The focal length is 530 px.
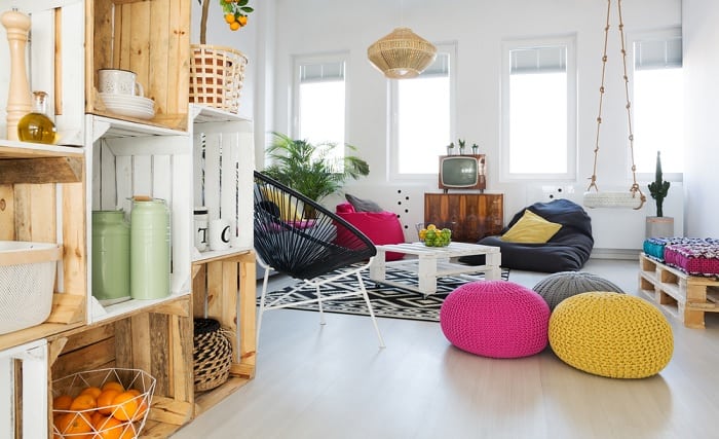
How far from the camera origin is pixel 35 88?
4.25 ft

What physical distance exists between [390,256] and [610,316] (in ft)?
11.7

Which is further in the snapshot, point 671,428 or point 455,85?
point 455,85

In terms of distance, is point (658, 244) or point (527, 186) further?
point (527, 186)

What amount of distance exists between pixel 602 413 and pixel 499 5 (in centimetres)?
562

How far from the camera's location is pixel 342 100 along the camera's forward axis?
271 inches

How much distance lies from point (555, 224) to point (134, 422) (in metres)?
4.74

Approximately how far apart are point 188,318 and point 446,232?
2542 millimetres

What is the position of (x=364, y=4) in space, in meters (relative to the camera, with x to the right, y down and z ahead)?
(0.06, -2.73, 6.70)

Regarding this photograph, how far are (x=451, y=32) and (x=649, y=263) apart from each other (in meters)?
3.89

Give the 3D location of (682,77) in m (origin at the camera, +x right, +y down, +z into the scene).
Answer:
(3.55, -1.56, 5.78)

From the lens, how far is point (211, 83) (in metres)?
1.72

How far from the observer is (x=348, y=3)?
6.75 metres

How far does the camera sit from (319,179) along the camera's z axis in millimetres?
6141

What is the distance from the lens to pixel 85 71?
4.16 feet

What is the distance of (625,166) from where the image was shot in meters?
5.89

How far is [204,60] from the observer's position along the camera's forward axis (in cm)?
169

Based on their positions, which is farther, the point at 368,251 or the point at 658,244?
the point at 658,244

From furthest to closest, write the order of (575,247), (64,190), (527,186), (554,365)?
1. (527,186)
2. (575,247)
3. (554,365)
4. (64,190)

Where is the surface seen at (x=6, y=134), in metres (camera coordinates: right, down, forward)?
(-0.81, -0.20, 1.21)

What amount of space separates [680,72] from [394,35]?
3.39m

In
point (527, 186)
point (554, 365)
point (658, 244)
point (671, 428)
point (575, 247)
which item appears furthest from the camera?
point (527, 186)

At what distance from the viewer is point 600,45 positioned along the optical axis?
592 cm
